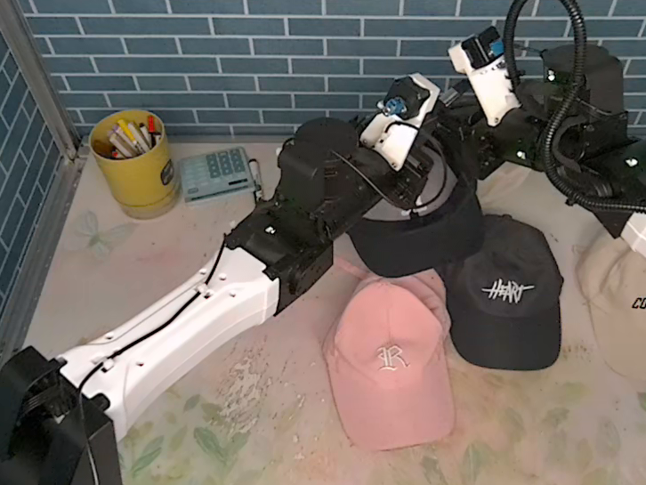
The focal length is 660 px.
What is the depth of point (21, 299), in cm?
106.6
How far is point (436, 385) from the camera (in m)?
0.92
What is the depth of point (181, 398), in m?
0.91
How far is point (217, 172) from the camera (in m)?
1.16
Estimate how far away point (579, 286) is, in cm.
102.2
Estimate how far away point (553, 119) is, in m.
0.58
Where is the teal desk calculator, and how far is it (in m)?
(205, 176), 1.149 m
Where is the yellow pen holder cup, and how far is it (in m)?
(132, 149), 1.078 m
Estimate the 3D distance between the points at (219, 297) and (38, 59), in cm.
78.5
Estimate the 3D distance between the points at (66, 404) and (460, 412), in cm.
57.9
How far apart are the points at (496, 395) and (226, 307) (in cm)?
52.8
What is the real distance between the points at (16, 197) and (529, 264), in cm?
84.3
